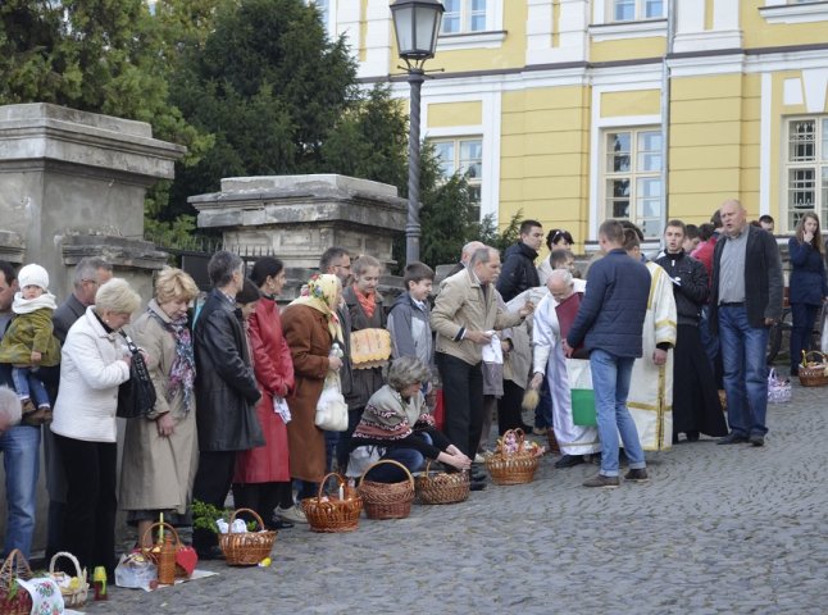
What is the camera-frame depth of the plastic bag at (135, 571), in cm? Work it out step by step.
Opposite edges: (115, 571), (156, 571)
Physical size parallel to the image plane ≈ 22.0 cm
Apparent size = 156 − 115 = 41 px
Focal length ≈ 1670 px
Depth = focal length × physical size / apparent size = 1670 × 22.0 / 41 = 896.1 cm
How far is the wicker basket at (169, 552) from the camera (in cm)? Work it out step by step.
Opposite edges: (156, 521), (185, 580)
Physical size parallel to the image plane ≈ 34.9 cm
Apparent size = √((185 − 156)² + (580 − 521)²) = 66 px
Depth = focal length × physical size / apparent size = 1670 × 34.9 / 66 = 883.1 cm
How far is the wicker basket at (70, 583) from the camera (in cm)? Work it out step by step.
Opposite edges: (57, 552), (84, 604)
Physical size parallel to the image plane ≈ 28.7 cm
Apparent size = √((84 − 57)² + (604 − 552)²) = 59 px
Depth = focal length × physical size / apparent size = 1670 × 28.7 / 59 = 812.4 cm
